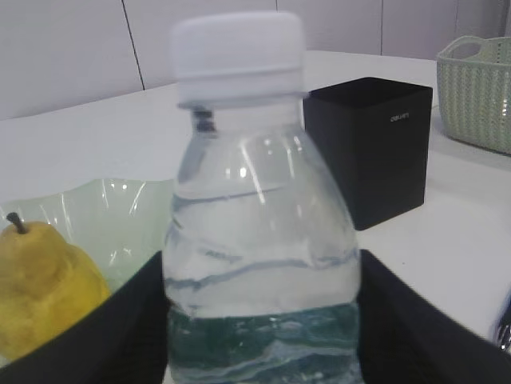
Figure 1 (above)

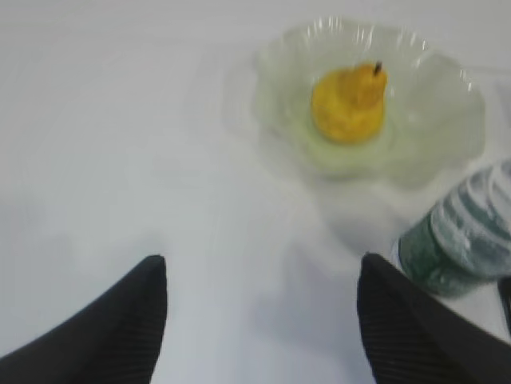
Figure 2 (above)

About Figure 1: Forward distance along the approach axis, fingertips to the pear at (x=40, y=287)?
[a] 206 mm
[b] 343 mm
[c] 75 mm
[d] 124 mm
c
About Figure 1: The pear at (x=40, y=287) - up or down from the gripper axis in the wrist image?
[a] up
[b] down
b
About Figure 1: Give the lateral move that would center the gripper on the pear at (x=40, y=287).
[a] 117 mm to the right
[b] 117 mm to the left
b
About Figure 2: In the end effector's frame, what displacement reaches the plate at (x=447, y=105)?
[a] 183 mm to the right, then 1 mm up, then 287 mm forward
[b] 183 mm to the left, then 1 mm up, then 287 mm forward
a
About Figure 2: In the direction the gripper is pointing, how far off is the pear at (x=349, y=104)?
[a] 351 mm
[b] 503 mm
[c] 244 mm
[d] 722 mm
c
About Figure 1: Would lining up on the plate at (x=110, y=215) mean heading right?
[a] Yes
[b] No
b
